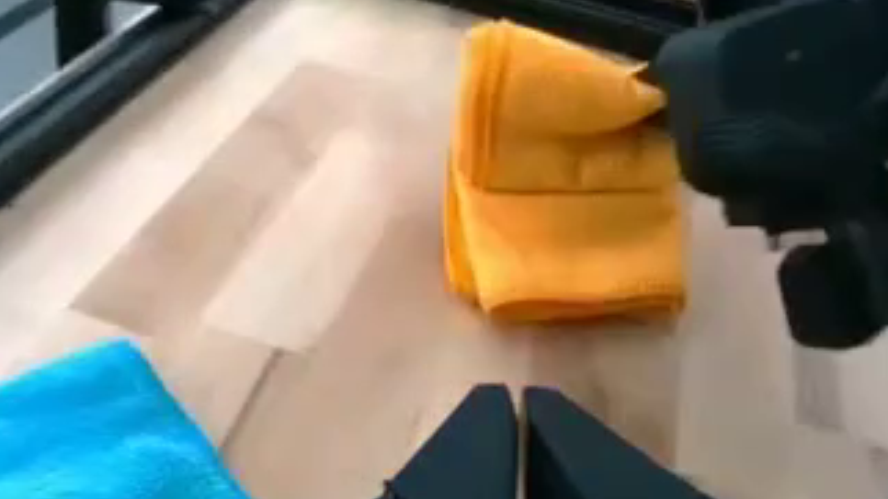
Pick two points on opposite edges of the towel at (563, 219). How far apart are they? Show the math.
True span ≈ 10.7 cm
Edge pixels: (563, 42), (563, 318)
Apparent span = 318 - 42 = 276 px
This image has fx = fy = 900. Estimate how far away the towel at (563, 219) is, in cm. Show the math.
Distance from the camera = focal length * true span / apparent span = 900 * 10.7 / 276 = 34.9 cm
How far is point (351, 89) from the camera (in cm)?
48.1
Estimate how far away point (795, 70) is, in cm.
22.9
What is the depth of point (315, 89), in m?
0.475
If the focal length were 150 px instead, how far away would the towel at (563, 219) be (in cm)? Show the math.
Distance from the camera = focal length * true span / apparent span = 150 * 10.7 / 276 = 5.8 cm
